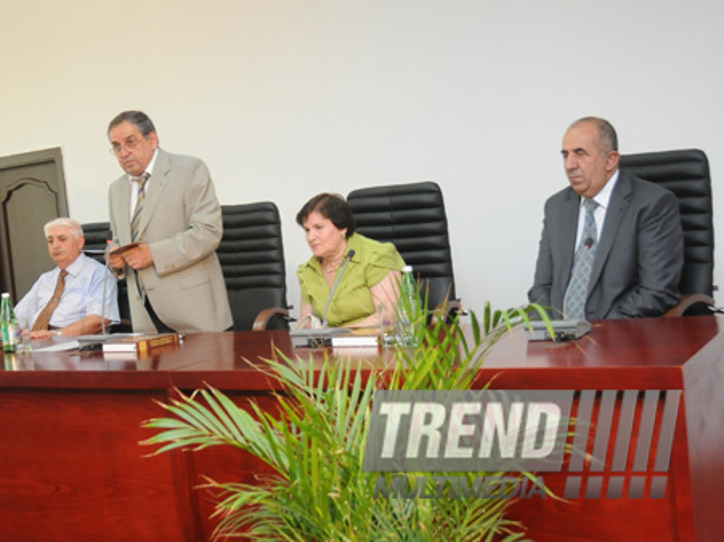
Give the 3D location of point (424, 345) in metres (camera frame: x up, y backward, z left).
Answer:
(-0.14, -1.66, -0.11)

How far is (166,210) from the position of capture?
3.28 metres

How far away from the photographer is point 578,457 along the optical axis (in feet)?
5.45

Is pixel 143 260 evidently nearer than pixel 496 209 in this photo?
Yes

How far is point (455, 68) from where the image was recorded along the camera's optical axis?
4342mm

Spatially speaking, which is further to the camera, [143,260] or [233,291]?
[233,291]

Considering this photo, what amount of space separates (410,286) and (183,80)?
3.44 meters

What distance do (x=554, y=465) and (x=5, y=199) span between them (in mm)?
5173

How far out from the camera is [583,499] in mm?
1681

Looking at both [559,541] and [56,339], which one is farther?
[56,339]

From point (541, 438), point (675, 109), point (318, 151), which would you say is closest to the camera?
point (541, 438)

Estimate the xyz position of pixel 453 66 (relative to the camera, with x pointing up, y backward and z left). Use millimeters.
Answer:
(980, -4346, -436)

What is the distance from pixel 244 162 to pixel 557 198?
239 cm

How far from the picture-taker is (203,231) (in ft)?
10.5

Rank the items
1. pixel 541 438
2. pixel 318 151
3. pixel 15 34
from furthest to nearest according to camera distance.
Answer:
pixel 15 34 > pixel 318 151 > pixel 541 438

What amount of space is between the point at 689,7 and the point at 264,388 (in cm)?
286

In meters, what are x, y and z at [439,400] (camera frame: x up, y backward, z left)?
(-0.21, -1.46, -0.12)

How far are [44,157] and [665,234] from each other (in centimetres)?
417

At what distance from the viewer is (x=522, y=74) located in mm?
4197

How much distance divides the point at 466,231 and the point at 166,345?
83.6 inches

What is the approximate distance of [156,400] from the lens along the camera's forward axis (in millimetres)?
2056

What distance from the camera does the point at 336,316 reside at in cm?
298

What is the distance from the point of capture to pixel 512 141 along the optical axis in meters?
4.25
